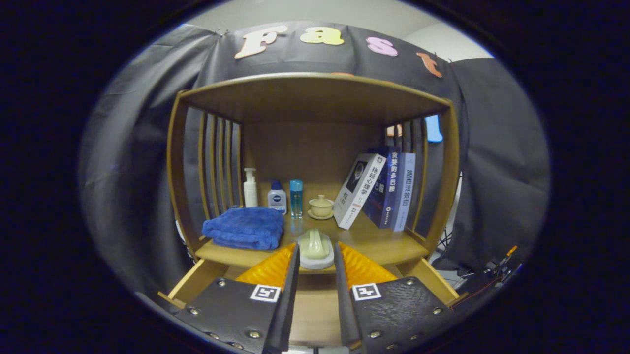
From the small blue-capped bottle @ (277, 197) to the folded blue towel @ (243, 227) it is 220 millimetres.
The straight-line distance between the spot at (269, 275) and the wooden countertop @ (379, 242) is 352 millimetres.
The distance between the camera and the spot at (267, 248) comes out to 306 millimetres.
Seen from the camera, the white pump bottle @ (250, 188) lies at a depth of 512 millimetres.
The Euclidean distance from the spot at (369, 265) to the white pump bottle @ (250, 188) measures 494 millimetres.
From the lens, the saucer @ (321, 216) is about 509 millimetres away.
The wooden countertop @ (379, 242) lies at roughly 368 millimetres from the camera.
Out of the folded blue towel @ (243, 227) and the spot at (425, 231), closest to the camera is the folded blue towel @ (243, 227).
